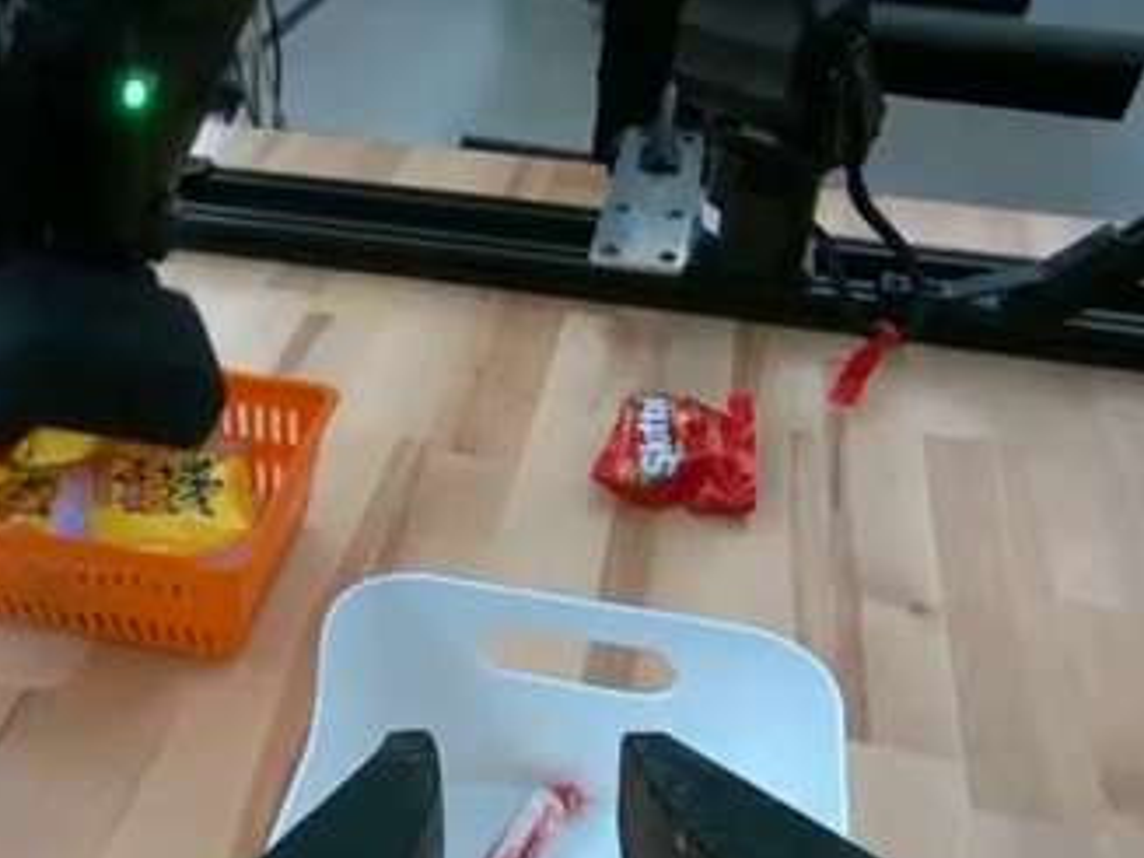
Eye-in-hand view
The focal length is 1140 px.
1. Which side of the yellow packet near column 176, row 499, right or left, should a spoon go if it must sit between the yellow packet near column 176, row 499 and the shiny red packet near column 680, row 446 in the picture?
right
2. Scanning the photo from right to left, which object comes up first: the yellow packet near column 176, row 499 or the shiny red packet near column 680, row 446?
the shiny red packet
